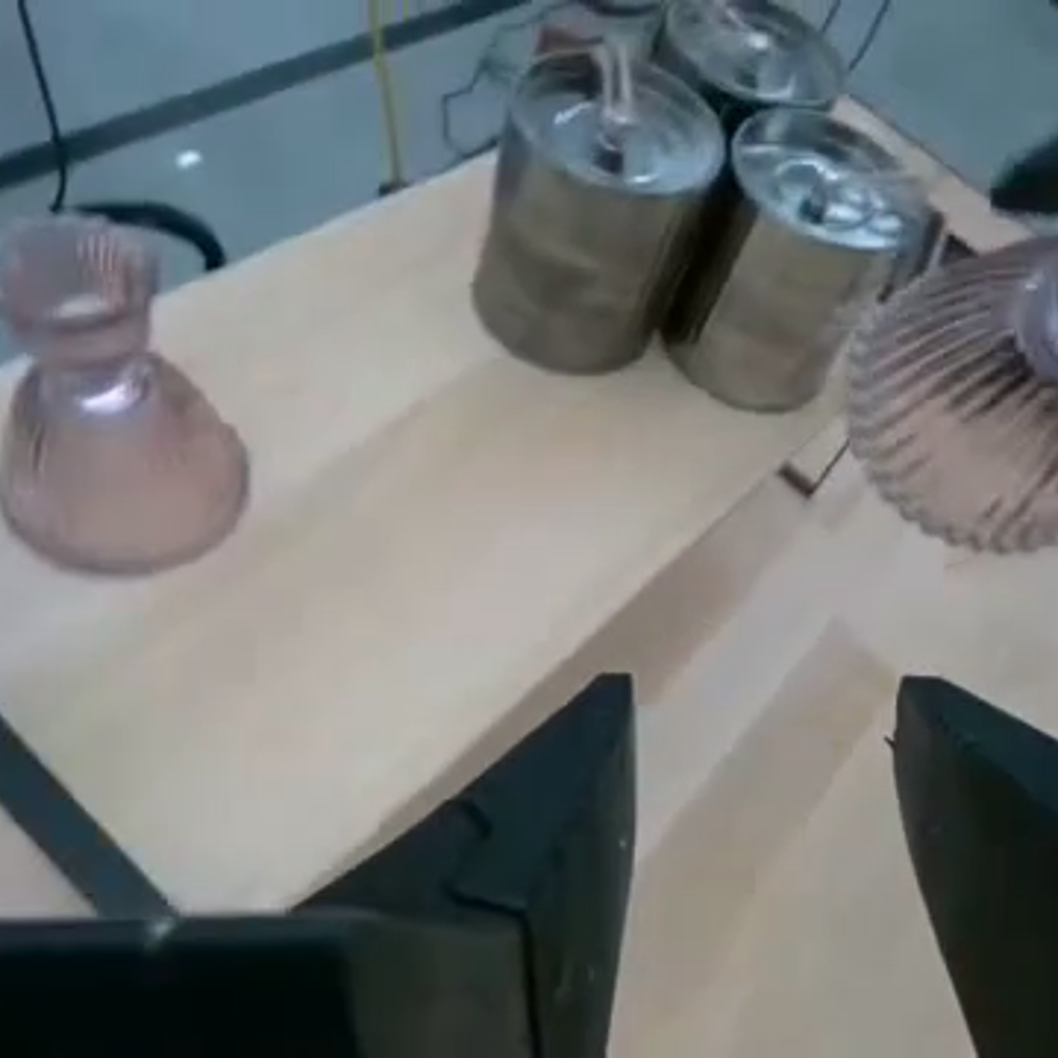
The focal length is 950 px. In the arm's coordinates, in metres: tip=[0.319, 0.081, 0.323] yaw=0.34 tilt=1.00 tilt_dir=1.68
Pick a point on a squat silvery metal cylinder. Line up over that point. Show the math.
Squat silvery metal cylinder: pixel (827, 221)
Spot straight below the gripper: (478, 986)
Offset right in the image ≈ 0.079 m
Offset up in the image ≈ 0.234 m
Image right, in the arm's axes = (cos(yaw), sin(yaw)) = (cos(0.34), sin(0.34)) = (0.943, 0.333)
Image up, in the arm's axes = (-sin(yaw), cos(yaw)) = (-0.333, 0.943)
Move = offset right × image right + offset up × image up = 0.079 × (0.943, 0.333) + 0.234 × (-0.333, 0.943) = (-0.003, 0.247) m
New position = tip + move = (0.319, 0.081) + (-0.003, 0.247) = (0.316, 0.328) m
Distance to move = √((-0.003)² + 0.247²) = 0.247 m
Lined up before moving (within 0.02 m)? 0.247 ≥ 0.02, so no
